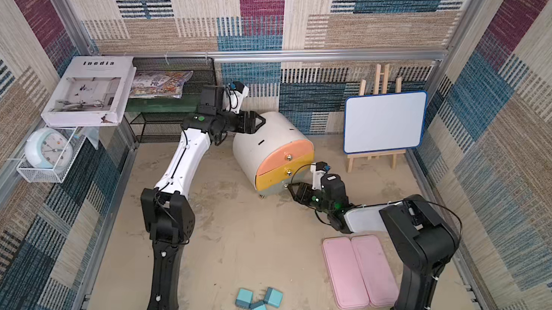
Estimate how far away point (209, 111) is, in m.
0.747
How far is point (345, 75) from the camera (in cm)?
105.4
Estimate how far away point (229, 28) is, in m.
0.902
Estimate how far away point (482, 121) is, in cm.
84.1
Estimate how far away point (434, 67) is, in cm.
101.9
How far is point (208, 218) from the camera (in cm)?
99.3
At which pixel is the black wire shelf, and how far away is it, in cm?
(149, 127), 120.5 cm
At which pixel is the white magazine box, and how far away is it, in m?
(97, 88), 0.773 m
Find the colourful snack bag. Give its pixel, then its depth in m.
(146, 83), 0.857 m
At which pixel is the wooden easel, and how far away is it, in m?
(385, 68), 0.967 m
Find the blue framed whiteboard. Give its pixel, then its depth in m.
(392, 120), 1.024 m
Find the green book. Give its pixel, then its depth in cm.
(151, 105), 95.2 cm
